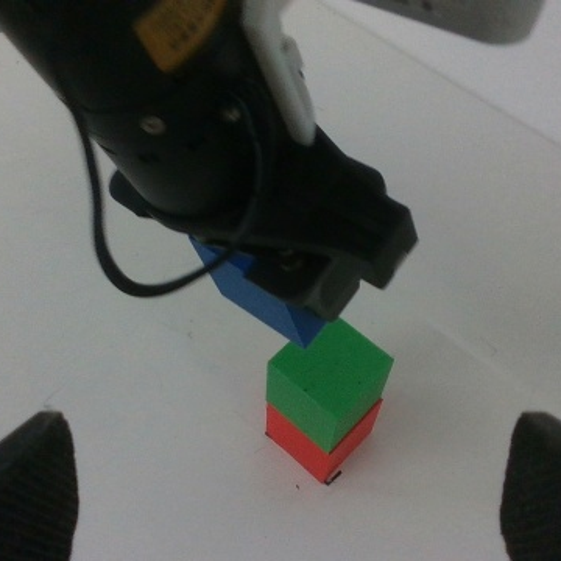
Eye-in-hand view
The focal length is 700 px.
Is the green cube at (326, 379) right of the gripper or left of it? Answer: right
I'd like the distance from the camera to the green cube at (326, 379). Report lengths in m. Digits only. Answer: 0.374
